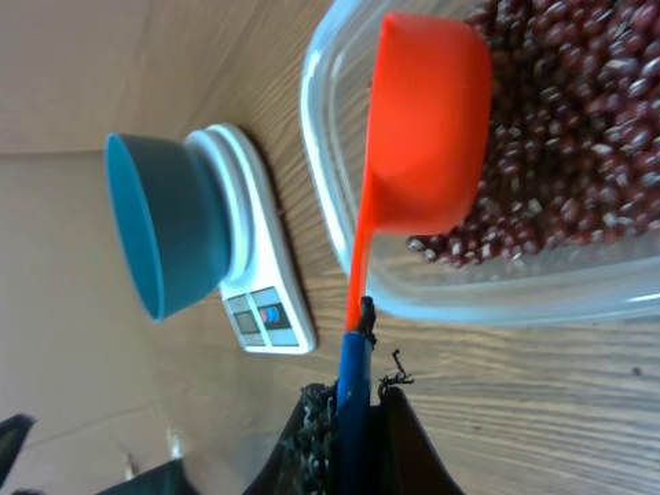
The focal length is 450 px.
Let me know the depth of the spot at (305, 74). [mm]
176 mm
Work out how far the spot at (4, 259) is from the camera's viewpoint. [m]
1.005 m
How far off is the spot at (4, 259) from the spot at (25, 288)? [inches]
2.8 in
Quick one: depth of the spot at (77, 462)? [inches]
41.2 in
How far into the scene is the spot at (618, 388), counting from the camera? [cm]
17.0 cm
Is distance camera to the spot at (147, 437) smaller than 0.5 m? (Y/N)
N
